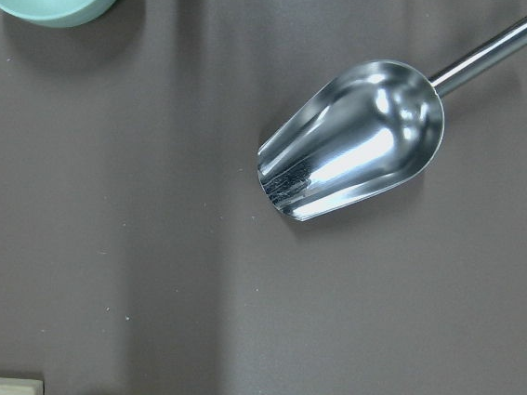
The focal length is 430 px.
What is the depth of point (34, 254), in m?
0.393
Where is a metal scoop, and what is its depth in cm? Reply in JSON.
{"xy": [350, 141], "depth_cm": 34.0}
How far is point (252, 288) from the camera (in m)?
0.373
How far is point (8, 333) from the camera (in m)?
0.394
